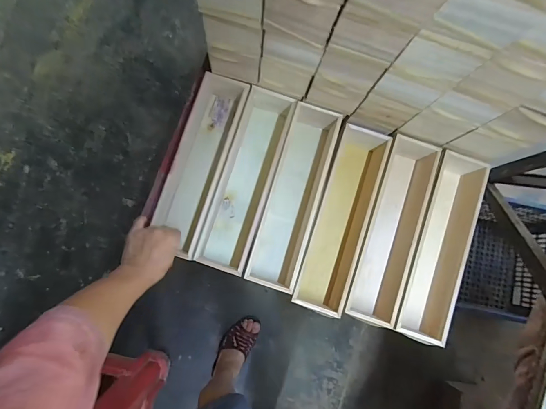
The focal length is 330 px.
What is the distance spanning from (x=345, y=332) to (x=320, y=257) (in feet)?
1.80

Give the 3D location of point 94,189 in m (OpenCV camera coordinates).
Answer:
(-0.621, -0.053, 1.096)

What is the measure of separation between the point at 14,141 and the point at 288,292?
110.0 cm

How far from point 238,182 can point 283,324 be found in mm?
629

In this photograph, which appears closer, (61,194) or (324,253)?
(324,253)

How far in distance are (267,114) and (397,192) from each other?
1.132 ft

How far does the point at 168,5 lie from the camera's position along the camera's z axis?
113.6cm

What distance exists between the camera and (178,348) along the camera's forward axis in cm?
110.0

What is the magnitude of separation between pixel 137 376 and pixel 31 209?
67.3cm

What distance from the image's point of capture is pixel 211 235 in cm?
71.8

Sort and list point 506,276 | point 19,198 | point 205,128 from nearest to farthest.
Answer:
point 205,128 → point 19,198 → point 506,276

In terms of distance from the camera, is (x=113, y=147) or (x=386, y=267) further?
(x=113, y=147)

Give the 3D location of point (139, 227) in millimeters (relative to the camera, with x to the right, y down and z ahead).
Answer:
(-226, 39, 539)

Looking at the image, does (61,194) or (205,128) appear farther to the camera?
(61,194)

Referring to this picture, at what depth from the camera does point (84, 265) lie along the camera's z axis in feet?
3.52

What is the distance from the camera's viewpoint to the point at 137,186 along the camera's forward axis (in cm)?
113.4

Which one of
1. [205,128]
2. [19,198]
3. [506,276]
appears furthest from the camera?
[506,276]

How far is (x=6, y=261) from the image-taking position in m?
1.06

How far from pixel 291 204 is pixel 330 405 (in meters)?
0.80

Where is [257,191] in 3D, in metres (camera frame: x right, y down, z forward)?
(-0.037, -0.030, 0.740)

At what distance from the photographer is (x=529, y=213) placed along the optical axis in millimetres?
1028

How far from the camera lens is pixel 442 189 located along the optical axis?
79.1cm

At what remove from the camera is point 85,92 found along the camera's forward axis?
1.12 metres
